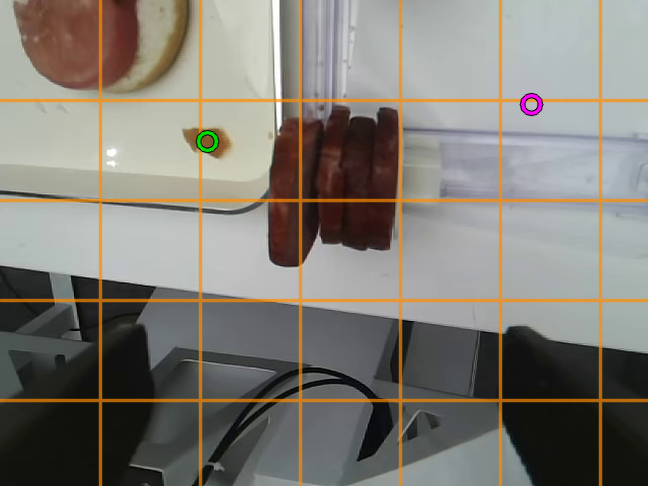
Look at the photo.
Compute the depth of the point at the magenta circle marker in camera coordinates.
Approx. 22.2 cm
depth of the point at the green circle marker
Approx. 26.0 cm
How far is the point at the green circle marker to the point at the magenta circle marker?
Approx. 15.9 cm
